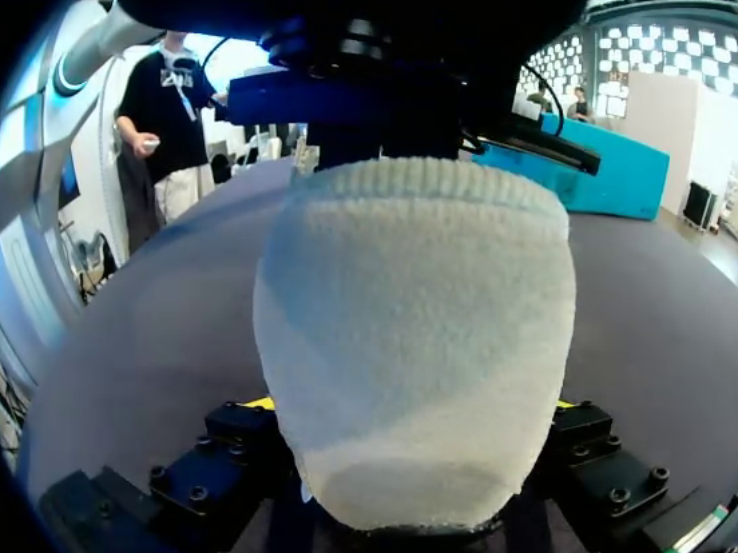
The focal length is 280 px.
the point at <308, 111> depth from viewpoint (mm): 72
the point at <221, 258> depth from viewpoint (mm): 287
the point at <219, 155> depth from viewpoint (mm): 2793
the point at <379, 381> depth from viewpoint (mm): 48
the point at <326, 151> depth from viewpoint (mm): 83
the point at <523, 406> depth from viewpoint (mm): 47
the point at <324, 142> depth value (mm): 82
